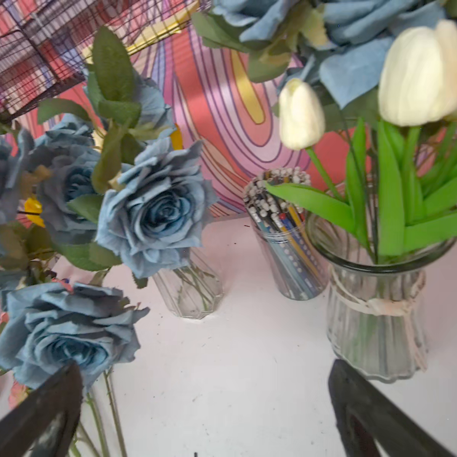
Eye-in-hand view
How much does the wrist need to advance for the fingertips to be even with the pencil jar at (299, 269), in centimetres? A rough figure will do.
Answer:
Approx. 24 cm.
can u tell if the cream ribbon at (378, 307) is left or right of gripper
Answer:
Right.
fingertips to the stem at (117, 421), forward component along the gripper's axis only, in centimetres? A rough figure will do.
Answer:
Approx. 17 cm.
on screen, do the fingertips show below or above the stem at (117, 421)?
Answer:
Above.
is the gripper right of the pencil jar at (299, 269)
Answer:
No.
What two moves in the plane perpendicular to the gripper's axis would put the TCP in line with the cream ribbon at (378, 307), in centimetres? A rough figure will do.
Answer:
14 cm right, then 6 cm down.
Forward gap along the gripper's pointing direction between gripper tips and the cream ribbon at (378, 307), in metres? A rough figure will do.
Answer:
Approx. 0.10 m.
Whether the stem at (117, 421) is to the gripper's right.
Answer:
No.
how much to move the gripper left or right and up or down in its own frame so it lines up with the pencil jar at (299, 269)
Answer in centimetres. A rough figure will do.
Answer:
13 cm right, then 12 cm down.
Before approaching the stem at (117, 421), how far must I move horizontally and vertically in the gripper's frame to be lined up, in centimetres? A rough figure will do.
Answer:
14 cm left, then 35 cm down.
